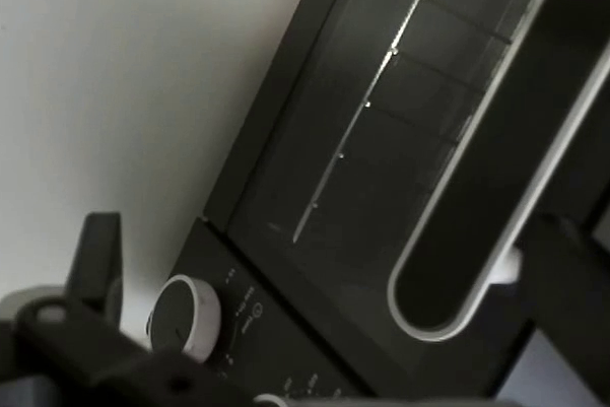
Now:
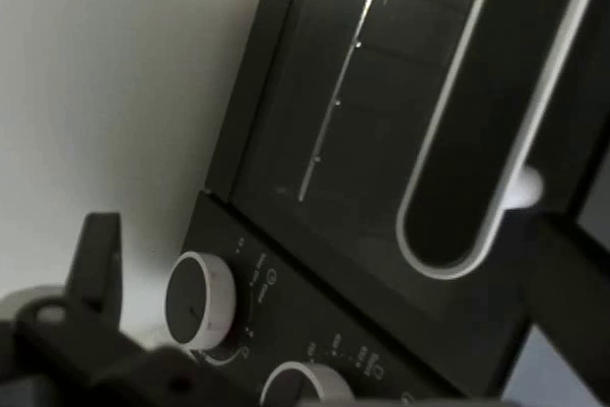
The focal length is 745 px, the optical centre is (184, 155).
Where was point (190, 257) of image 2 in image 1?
[180, 280]
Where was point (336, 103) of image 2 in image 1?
[339, 155]
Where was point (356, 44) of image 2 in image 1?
[366, 103]
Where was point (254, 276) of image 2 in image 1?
[240, 307]
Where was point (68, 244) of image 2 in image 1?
[67, 245]
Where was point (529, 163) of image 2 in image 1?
[516, 245]
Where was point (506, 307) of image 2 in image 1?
[483, 365]
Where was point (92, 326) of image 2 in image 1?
on the gripper
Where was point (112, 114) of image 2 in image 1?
[123, 132]
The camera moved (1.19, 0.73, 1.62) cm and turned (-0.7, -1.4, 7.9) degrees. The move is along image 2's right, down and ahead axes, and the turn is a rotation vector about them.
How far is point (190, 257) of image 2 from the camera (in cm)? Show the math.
In image 1: (180, 280)
Lens distortion: small
Without the rotation = (180, 280) rotated by (0.7, 1.4, -7.9) degrees = (215, 269)
Shift in x = 215 − 190 = 25 px
Pixels from centre = 215 − 184 = 31 px
Depth = (focal length × move right − pixels from centre × move ahead) ÷ shift = (745 × 1.19 − 31 × 1.62) ÷ 25 = (886.55 − 50.22) ÷ 25 = 836.33 ÷ 25 = 33.5 cm
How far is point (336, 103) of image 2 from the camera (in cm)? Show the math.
In image 1: (339, 155)
Lens distortion: small
Without the rotation = (339, 155) rotated by (0.7, 1.4, -7.9) degrees = (356, 123)
Shift in x = 356 − 336 = 20 px
Pixels from centre = 356 − 184 = 172 px
Depth = (focal length × move right − pixels from centre × move ahead) ÷ shift = (745 × 1.19 − 172 × 1.62) ÷ 20 = (886.55 − 278.64) ÷ 20 = 607.91 ÷ 20 = 30.4 cm
